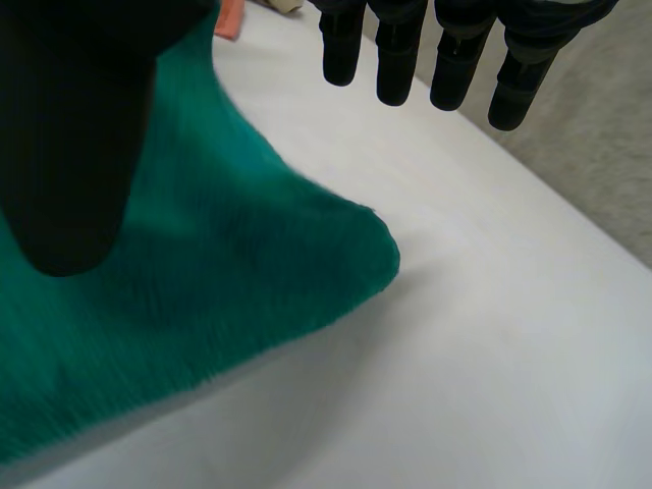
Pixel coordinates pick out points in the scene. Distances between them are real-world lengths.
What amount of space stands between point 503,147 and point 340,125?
315mm

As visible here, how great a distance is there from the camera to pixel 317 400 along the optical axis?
0.16m

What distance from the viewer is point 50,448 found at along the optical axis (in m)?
0.12

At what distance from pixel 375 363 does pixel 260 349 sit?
56 mm

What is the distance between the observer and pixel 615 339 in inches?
12.10

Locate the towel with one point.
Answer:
(184, 305)

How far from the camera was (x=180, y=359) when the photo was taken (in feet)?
0.50

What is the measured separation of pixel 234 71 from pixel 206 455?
0.32 metres

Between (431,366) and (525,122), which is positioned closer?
(431,366)

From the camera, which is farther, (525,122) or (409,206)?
(525,122)

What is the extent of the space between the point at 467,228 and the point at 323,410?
8.59 inches

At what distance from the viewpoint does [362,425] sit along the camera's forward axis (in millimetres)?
163

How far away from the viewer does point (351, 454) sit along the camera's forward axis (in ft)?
0.50

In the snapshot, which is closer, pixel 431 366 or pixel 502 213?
pixel 431 366

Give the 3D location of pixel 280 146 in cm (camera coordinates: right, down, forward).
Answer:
(-3.1, -7.0, 29.6)

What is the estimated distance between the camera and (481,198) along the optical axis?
389mm

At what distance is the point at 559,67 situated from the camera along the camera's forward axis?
0.51 m

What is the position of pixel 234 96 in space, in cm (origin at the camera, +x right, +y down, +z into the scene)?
(-7.1, -11.7, 32.3)
